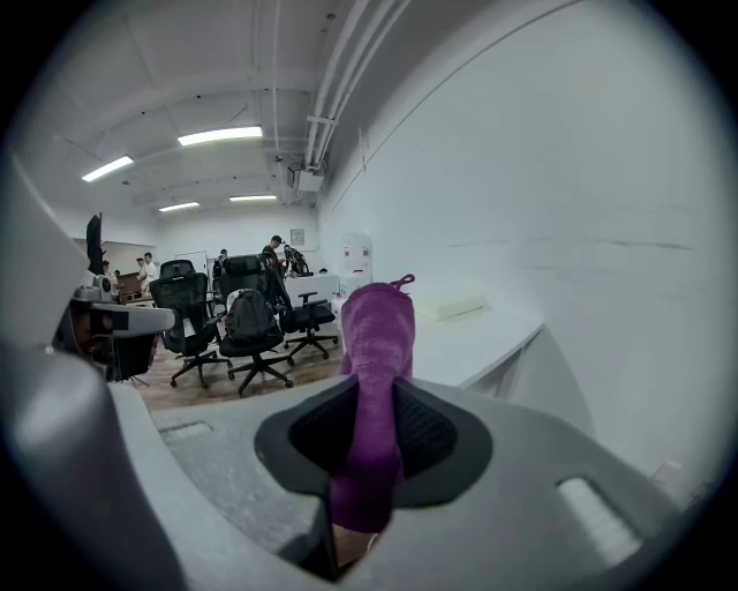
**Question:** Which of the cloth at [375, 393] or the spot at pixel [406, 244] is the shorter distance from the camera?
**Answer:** The cloth at [375, 393].

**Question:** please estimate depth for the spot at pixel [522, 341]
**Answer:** 0.420 metres.

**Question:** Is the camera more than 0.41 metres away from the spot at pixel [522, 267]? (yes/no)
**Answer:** Yes.

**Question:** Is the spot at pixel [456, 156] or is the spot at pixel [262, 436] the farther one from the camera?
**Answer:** The spot at pixel [456, 156].

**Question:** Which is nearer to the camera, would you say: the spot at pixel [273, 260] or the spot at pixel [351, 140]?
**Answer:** The spot at pixel [273, 260].

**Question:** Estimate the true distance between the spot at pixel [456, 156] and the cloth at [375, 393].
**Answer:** 1.182 metres.

